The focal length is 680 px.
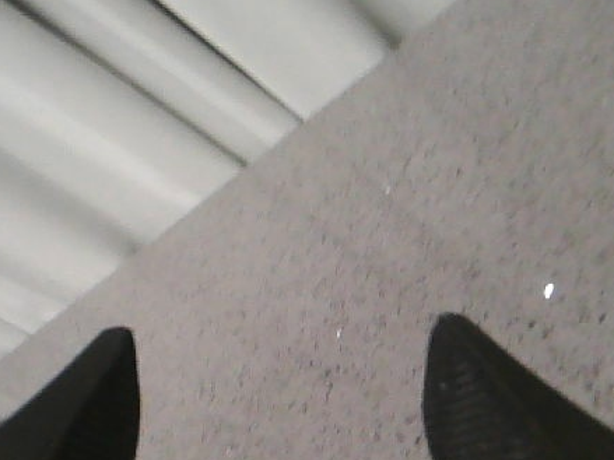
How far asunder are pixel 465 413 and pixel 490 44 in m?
0.391

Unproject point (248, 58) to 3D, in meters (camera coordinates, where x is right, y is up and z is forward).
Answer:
(-0.047, 0.137, 0.537)

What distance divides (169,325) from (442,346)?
1.576 ft

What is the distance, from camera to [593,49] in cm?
37.7

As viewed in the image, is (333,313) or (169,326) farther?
(169,326)

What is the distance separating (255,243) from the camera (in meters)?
0.533

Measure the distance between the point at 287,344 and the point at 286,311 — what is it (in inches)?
1.10

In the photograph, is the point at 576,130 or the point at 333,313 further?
the point at 333,313

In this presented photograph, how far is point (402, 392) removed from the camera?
0.345 meters

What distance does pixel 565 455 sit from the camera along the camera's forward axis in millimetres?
76

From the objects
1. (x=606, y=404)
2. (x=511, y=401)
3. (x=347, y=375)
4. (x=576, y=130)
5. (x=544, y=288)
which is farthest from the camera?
(x=347, y=375)

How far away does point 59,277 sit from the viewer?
0.746m

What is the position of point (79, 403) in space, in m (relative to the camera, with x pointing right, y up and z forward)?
(-0.029, -0.022, 0.088)

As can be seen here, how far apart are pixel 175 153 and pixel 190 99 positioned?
59mm

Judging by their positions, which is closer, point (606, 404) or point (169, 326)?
point (606, 404)

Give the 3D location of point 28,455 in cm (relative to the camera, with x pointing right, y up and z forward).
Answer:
(-3.1, -2.5, 7.7)

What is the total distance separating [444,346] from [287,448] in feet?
0.978

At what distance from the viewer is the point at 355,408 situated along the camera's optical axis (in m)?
0.362

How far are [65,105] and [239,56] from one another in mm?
165

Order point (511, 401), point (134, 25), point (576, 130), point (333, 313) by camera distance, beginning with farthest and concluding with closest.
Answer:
point (134, 25), point (333, 313), point (576, 130), point (511, 401)

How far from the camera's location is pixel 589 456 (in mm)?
76

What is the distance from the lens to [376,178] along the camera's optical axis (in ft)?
1.512

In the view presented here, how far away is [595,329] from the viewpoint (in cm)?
28.9
